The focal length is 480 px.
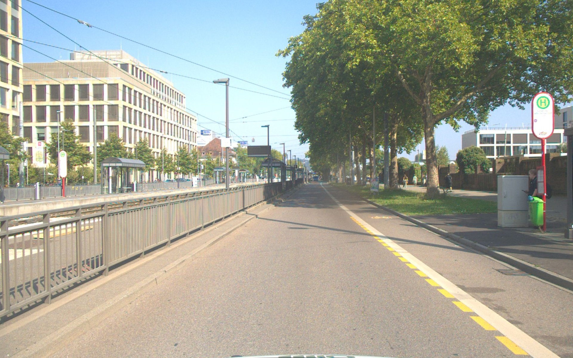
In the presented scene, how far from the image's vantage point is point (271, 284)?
721 cm

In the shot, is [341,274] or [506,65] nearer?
[341,274]

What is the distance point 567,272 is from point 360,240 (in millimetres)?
5160

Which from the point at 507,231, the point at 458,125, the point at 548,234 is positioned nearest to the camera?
the point at 548,234

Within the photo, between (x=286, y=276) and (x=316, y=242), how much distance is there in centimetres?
441

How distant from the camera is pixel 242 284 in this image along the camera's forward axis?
23.4ft

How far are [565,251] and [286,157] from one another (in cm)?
4285

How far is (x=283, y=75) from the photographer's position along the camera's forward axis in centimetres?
3330

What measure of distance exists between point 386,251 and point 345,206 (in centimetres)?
1620

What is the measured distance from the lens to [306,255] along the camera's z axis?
33.1 feet

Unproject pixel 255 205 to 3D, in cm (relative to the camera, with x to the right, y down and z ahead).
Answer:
(-170, 131, 2297)

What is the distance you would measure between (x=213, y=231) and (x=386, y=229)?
578cm

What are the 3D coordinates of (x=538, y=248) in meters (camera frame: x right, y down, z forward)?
(5.37, 1.50, 10.47)

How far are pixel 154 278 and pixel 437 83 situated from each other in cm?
2826

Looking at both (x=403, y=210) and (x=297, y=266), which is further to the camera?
(x=403, y=210)

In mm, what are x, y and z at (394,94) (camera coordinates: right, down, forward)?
(8111, -6153, 37864)

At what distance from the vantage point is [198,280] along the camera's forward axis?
737cm

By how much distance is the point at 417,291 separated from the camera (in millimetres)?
6963

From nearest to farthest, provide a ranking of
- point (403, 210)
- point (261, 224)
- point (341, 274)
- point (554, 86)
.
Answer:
point (341, 274) < point (261, 224) < point (403, 210) < point (554, 86)

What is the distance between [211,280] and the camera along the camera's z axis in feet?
24.2

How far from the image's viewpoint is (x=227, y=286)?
6.83 meters

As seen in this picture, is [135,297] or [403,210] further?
[403,210]

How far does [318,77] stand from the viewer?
2386 centimetres
